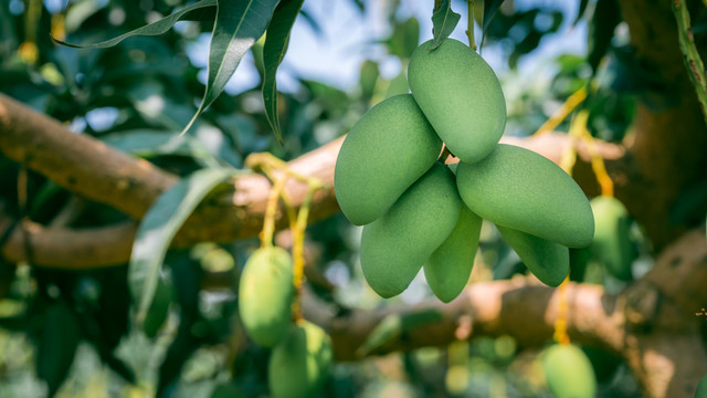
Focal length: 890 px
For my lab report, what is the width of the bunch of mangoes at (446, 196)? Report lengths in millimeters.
Around 180 millimeters, I'd say.

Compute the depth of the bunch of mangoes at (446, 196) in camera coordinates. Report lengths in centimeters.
The depth is 64.2 centimeters.

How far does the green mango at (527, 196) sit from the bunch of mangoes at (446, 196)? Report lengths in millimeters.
About 58 millimeters.

